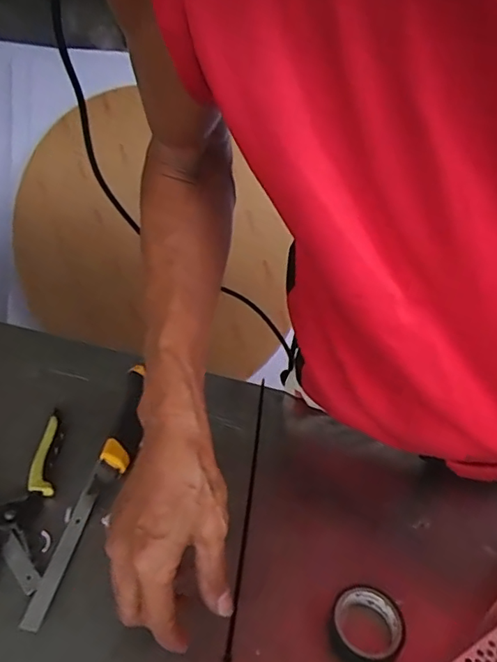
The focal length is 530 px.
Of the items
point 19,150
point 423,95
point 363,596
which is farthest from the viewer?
point 19,150

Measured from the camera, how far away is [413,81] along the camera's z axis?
19.5 cm

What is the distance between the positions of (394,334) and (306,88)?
15.4 centimetres

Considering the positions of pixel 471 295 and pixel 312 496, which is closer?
pixel 471 295

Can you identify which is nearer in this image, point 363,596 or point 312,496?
point 363,596

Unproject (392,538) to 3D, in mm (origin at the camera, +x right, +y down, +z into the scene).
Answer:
(124, 179, 470)

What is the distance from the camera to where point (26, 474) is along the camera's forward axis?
1.629 ft

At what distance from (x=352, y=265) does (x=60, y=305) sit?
133.7 cm

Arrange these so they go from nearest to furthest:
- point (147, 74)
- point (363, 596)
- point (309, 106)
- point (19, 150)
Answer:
1. point (309, 106)
2. point (147, 74)
3. point (363, 596)
4. point (19, 150)

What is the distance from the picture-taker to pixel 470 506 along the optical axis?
1.651ft

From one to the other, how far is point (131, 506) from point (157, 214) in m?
0.212

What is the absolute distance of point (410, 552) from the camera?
46.4cm

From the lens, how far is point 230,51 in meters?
0.226

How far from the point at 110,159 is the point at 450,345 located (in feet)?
4.610

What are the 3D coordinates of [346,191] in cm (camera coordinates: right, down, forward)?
(4.7, -6.7, 25.2)

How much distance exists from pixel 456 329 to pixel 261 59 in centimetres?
17.5

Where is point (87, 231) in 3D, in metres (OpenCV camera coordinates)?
(-0.478, -0.296, 1.547)

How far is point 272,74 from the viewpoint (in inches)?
8.87

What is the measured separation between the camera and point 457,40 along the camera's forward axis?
17.2 cm

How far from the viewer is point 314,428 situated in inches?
22.53

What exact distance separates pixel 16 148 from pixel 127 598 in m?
1.555

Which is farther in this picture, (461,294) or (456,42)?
(461,294)

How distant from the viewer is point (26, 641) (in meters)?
0.386
